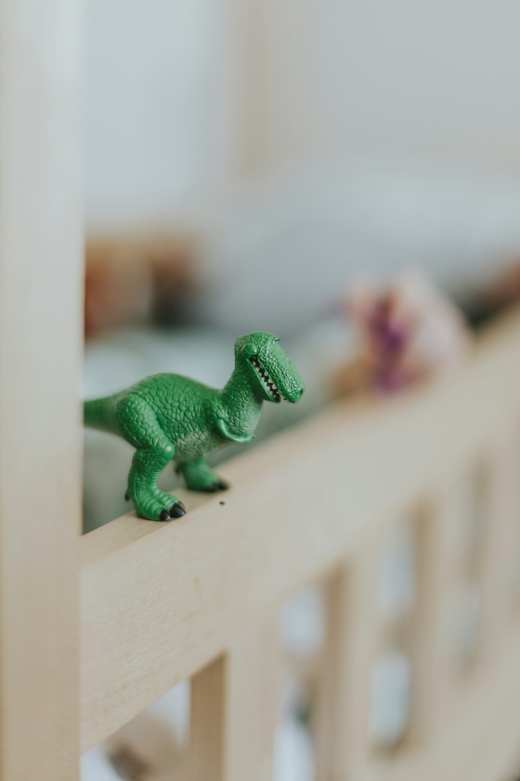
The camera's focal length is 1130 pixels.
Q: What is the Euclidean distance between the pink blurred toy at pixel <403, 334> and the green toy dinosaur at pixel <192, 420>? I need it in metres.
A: 0.199 meters
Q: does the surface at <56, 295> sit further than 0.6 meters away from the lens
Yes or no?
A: no
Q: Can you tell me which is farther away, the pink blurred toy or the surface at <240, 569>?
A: the pink blurred toy
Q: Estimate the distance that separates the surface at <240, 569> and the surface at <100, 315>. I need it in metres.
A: 0.332 meters
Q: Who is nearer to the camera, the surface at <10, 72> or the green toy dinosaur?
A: the surface at <10, 72>
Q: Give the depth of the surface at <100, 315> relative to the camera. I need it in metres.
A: 0.641 meters
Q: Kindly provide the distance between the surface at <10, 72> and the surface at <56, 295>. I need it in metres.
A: 0.049 meters
